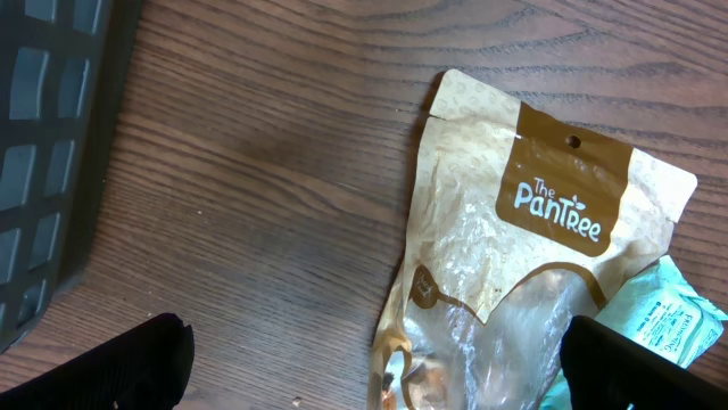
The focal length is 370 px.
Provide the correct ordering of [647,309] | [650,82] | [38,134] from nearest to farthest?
[38,134]
[647,309]
[650,82]

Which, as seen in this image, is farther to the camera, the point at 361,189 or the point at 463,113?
the point at 361,189

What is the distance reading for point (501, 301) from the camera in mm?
180

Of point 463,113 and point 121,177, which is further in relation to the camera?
point 121,177

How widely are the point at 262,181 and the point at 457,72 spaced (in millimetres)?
123

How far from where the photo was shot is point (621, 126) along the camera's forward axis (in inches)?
7.86

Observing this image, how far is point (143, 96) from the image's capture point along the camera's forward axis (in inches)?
8.18

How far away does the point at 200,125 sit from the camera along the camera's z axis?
0.210m

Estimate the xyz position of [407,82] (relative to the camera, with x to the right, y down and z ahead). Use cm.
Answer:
(2.3, -6.7, 20.0)

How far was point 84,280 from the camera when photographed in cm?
23.6

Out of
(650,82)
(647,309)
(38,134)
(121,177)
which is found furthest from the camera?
(121,177)

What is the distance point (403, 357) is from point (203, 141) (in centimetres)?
16.6

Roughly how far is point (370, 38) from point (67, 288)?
24.2 cm

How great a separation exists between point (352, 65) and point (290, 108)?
0.135 feet

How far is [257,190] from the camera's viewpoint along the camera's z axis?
217mm

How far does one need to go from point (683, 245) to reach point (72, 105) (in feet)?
1.059

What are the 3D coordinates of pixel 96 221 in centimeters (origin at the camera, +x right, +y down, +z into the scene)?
(-16.5, 0.9, 22.5)

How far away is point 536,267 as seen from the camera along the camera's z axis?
18.2cm

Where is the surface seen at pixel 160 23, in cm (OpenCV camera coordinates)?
(-11.1, -10.0, 19.9)

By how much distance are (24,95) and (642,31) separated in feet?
0.911

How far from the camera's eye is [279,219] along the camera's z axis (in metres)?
0.220

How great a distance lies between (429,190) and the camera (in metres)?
0.183

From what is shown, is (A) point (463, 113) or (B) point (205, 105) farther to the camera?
(B) point (205, 105)
